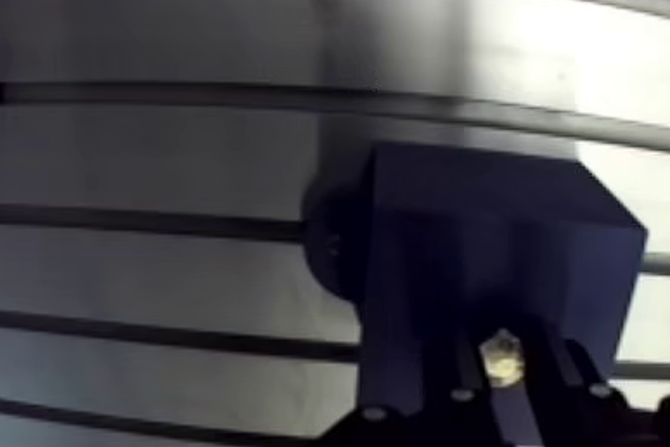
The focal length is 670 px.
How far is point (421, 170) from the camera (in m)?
0.199
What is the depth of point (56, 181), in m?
0.233
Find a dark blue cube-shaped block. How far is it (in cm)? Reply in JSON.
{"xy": [508, 239], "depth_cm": 16.9}
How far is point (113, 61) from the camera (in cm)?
21.4
